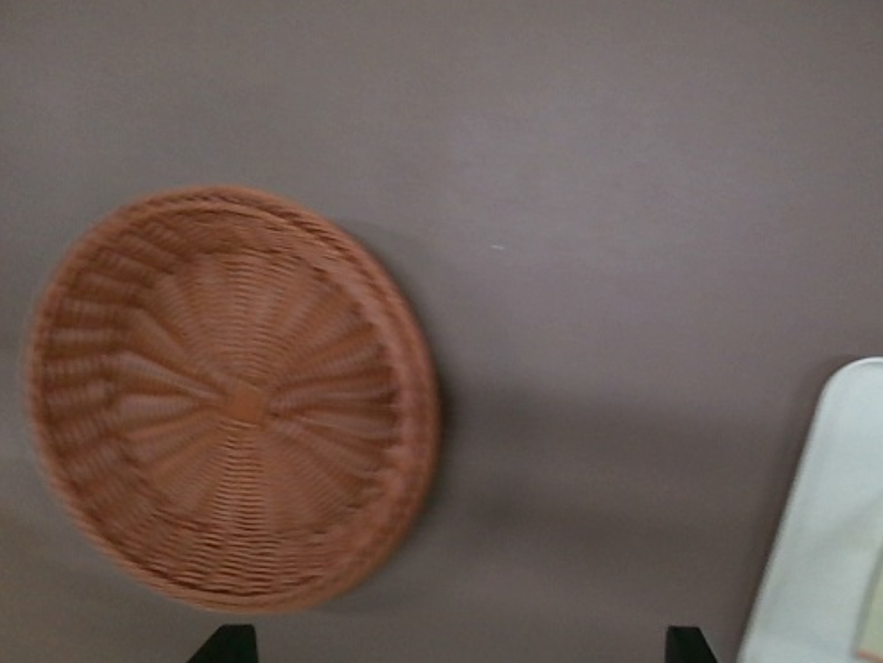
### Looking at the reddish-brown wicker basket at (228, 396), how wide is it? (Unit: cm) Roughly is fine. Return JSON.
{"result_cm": 29}

